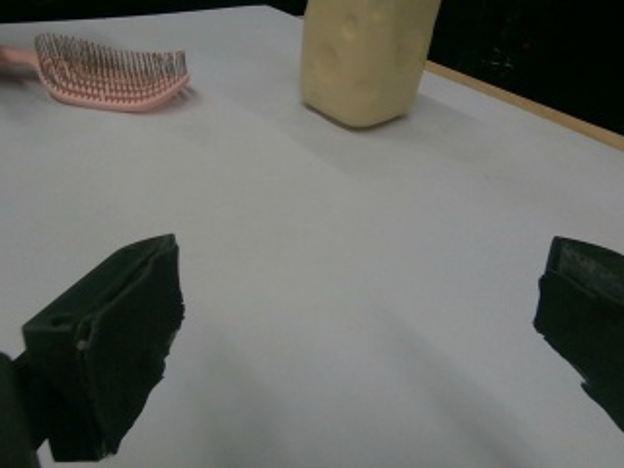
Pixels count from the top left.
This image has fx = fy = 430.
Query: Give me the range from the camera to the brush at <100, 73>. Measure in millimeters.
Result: 357 mm
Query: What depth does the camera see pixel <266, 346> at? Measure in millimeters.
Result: 182 mm
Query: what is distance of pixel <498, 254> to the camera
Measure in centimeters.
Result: 24.4 cm
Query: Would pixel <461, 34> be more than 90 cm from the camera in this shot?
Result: yes
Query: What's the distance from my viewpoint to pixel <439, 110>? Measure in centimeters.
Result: 40.2 cm
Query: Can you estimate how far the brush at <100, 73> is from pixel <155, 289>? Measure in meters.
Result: 0.347 m
